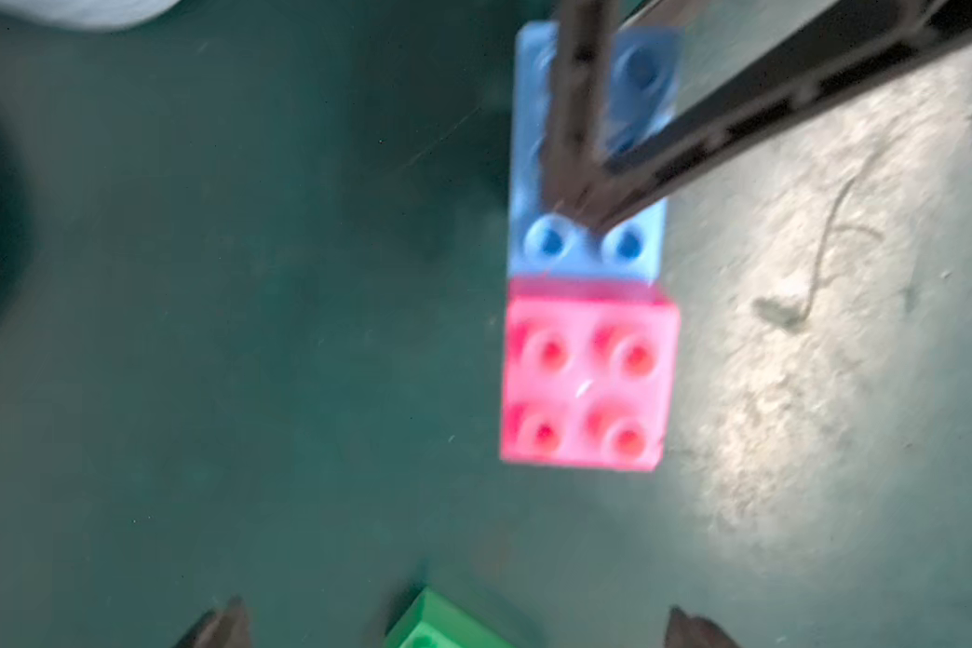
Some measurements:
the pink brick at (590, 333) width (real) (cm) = 3
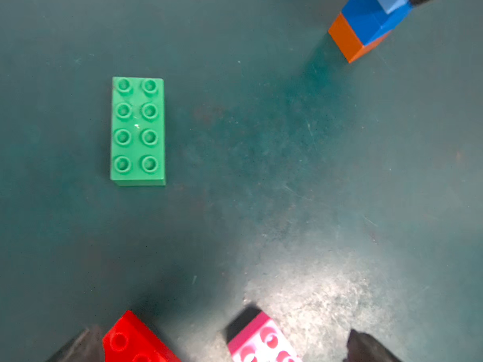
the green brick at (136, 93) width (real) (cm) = 3
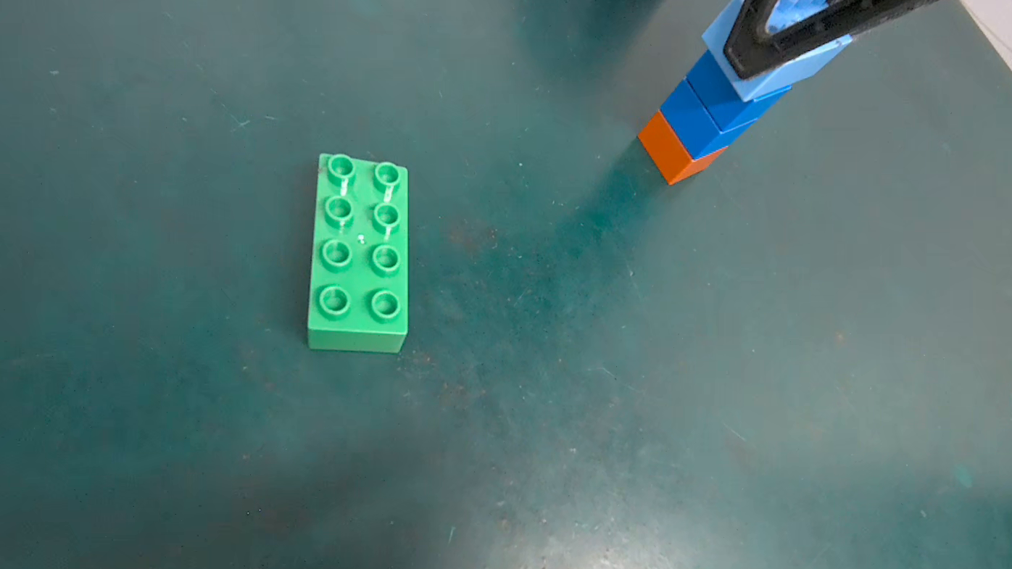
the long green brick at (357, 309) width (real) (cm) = 3
